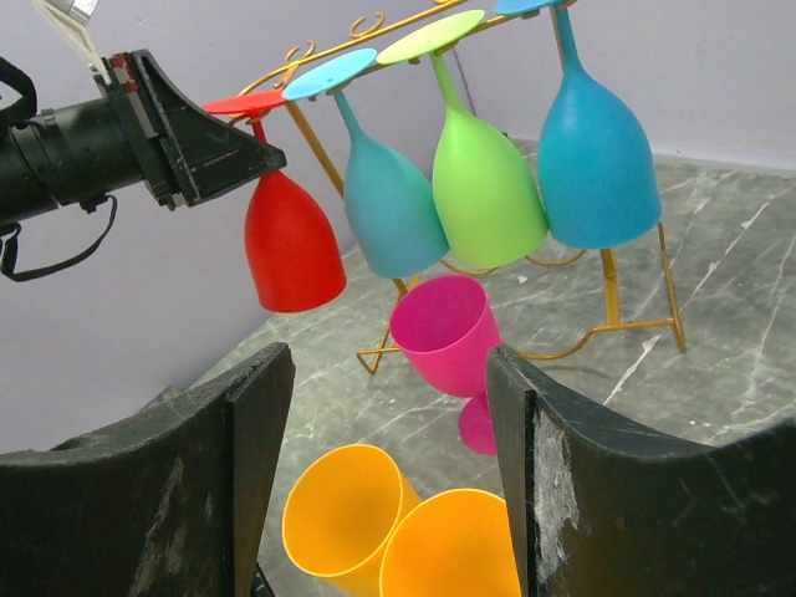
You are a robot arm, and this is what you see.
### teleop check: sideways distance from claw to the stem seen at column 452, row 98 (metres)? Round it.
I'd say 0.03 metres to the right.

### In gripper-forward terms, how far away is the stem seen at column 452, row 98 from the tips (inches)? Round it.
Something like 9 inches.

